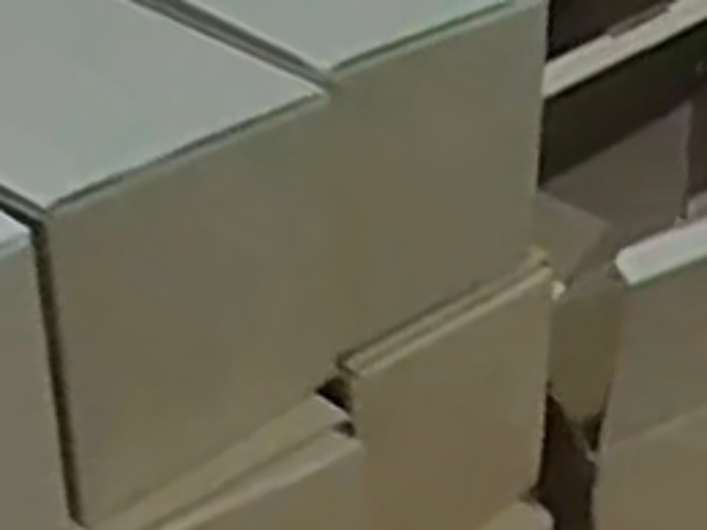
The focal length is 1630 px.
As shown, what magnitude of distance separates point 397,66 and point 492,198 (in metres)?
0.076

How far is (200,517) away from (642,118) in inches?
19.13

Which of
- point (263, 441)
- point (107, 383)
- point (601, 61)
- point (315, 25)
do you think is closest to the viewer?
point (107, 383)

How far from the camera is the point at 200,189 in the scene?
0.420m

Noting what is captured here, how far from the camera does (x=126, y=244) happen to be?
0.408 metres

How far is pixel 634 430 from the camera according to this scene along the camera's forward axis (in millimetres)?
603

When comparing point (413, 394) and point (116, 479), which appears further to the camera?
point (413, 394)

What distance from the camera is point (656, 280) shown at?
551 millimetres

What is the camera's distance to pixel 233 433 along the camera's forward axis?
46.5cm

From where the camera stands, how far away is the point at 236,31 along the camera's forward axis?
0.468 m

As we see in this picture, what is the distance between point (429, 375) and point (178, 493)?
0.335ft

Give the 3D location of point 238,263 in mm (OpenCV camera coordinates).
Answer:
(-30, 0, 442)

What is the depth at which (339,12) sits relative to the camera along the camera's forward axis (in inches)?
20.22

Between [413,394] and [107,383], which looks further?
[413,394]

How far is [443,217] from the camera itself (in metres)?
0.497

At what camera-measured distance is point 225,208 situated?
1.408ft

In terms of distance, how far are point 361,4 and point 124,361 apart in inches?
5.96

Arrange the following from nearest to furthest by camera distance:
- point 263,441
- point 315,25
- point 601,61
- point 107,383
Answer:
point 107,383, point 263,441, point 315,25, point 601,61

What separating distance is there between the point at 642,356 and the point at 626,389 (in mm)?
20

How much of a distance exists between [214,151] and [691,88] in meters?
0.494

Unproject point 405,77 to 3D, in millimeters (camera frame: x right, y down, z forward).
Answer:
(15, -52, 456)

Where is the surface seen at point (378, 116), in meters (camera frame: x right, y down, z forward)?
(0.007, -0.041, 0.456)

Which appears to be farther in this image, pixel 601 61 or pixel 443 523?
pixel 601 61
